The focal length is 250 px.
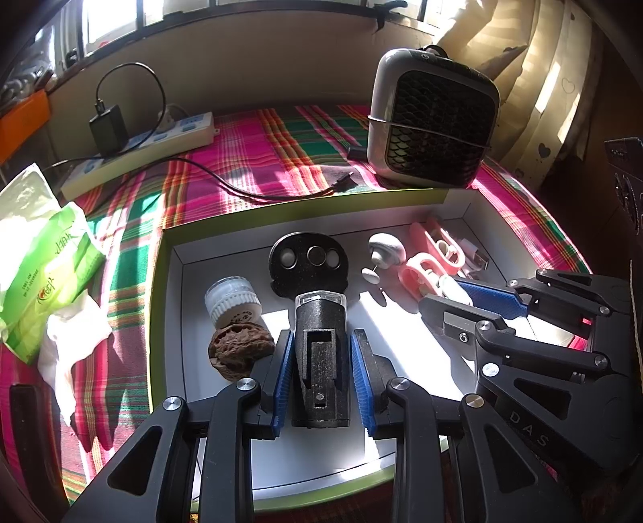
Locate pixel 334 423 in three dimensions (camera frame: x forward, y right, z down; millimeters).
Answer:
(90, 6, 62)

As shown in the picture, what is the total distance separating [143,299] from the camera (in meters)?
0.137

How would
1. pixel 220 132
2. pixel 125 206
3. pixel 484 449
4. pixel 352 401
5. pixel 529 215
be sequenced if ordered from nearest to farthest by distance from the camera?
pixel 484 449
pixel 352 401
pixel 125 206
pixel 529 215
pixel 220 132

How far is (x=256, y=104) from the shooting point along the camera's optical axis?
1.212 ft

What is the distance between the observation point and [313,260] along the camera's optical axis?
0.439 feet

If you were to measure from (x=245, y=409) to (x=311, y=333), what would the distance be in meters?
0.048

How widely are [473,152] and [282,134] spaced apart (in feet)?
0.752

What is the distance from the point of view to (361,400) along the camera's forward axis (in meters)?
0.082

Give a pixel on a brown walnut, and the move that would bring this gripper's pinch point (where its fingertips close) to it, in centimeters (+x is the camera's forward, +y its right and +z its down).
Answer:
(235, 354), offset (-3.1, -3.7, 0.1)

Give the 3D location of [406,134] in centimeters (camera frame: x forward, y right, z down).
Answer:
(17.5, 7.1, -11.6)

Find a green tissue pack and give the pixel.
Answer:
(44, 258)

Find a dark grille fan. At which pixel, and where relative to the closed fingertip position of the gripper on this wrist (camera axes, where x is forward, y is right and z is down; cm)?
[435, 120], offset (3.1, 9.5, -16.3)

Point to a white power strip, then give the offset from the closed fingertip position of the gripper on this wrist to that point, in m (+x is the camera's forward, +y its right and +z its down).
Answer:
[140,149], offset (0.094, -0.230, -0.194)

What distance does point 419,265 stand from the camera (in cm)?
13.9

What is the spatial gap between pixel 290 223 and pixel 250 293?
0.055 m

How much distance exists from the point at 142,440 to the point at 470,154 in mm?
281

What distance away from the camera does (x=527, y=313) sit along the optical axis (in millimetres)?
101

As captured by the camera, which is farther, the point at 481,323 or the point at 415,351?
the point at 415,351

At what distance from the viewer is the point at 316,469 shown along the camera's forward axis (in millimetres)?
91

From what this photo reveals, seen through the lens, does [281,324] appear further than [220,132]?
No

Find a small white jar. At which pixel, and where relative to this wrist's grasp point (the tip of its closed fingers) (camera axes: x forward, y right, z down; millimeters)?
(231, 300), offset (-18, -42, -22)

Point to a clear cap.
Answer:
[322,295]

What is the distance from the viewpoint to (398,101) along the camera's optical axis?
15.6 centimetres
